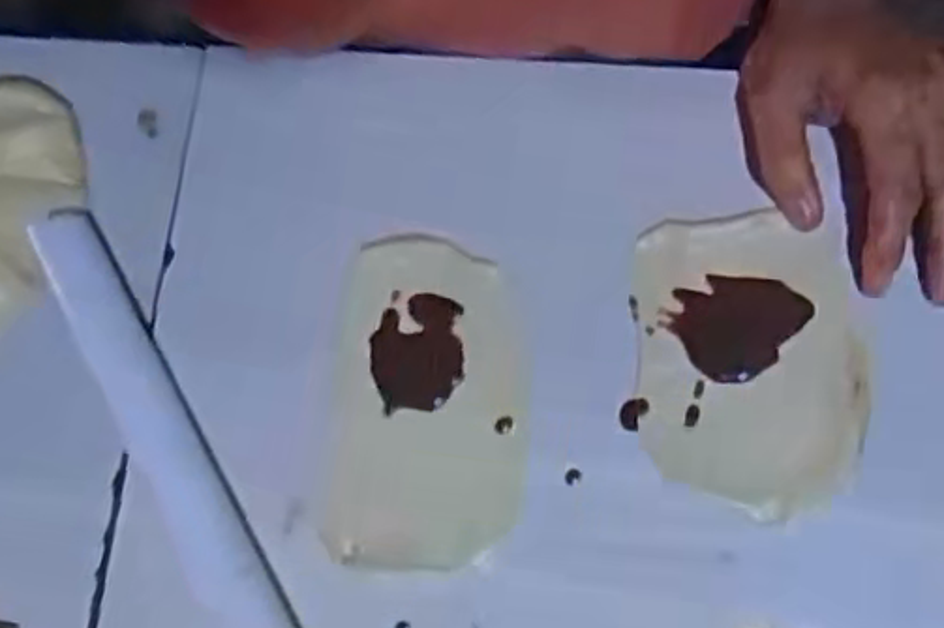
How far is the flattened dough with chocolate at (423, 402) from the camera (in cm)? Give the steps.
Edges: (446, 238), (408, 571)
Real size: about 14.1 cm
Apparent size = sqrt((446 - 408)^2 + (571 - 238)^2) = 335 px
Focal length: about 1060 px
Depth = focal length * real size / apparent size = 1060 * 14.1 / 335 = 44.6 cm
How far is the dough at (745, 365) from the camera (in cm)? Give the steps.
Edges: (759, 208), (759, 520)
Real size: about 13.1 cm
Apparent size = 520 - 208 = 312 px
Depth = focal length * real size / apparent size = 1060 * 13.1 / 312 = 44.5 cm
